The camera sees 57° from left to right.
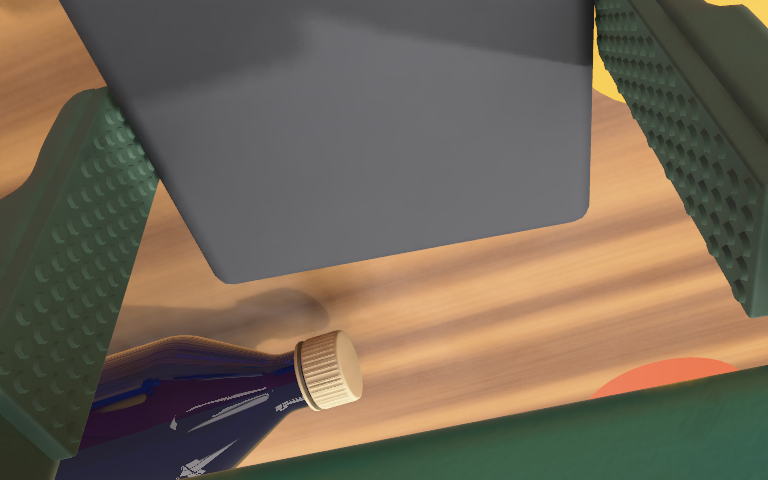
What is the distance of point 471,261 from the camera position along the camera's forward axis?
1.120ft

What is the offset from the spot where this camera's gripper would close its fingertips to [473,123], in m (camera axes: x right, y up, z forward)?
(0.024, -0.012, 0.001)

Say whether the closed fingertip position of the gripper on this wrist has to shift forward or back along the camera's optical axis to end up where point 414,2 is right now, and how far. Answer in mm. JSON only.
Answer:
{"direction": "back", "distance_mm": 19}

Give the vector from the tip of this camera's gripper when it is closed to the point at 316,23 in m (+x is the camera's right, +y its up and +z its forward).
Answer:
(-0.006, 0.003, -0.017)

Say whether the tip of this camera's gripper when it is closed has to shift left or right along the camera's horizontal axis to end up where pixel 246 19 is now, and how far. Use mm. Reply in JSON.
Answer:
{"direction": "left", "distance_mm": 18}

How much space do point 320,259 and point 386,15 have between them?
0.06 metres

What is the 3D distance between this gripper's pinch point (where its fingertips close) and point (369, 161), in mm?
20

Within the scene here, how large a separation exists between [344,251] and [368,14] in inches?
2.38

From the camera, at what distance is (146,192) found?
142mm

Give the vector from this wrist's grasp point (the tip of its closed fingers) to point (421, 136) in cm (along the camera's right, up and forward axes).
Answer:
(1.3, -1.4, 0.2)

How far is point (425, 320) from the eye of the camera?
36.9 cm

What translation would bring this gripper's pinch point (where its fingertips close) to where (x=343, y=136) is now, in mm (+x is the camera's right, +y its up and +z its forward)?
(-2, -14, 1)

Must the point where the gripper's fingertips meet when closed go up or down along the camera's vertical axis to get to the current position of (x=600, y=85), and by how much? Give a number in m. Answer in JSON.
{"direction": "up", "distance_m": 0.025}

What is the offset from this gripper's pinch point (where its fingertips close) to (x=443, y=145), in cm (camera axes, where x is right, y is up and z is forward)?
(1.8, -1.6, 0.5)

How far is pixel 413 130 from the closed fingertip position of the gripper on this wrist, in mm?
17

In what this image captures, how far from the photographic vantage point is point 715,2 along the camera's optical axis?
25.7 centimetres

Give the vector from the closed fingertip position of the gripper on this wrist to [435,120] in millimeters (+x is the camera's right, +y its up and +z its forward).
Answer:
(16, -11, 0)

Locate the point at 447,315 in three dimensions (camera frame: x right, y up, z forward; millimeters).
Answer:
(33, -39, 367)

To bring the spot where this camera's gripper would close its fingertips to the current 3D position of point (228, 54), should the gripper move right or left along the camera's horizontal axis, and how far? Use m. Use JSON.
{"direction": "left", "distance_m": 0.022}

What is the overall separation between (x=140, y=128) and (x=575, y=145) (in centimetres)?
8.8
